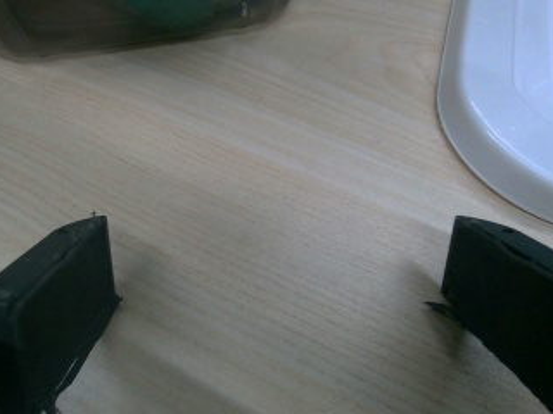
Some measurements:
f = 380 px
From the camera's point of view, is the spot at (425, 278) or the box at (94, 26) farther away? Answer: box at (94, 26)
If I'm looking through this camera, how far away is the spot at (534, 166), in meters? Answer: 0.110
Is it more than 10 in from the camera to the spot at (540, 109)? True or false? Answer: False
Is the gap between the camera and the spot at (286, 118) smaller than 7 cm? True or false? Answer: False
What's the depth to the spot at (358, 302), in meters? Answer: 0.101
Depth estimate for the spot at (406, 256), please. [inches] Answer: 4.3
